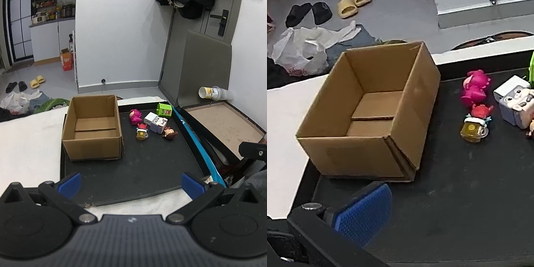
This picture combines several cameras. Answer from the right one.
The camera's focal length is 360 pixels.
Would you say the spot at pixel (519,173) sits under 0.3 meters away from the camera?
No
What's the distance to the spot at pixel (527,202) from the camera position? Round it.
Approximately 0.43 meters
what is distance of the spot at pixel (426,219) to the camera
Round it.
Approximately 0.47 meters
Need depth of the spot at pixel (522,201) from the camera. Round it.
Approximately 0.44 meters
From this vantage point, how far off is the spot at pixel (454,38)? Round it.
Approximately 1.62 meters
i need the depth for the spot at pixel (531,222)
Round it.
Approximately 0.41 meters
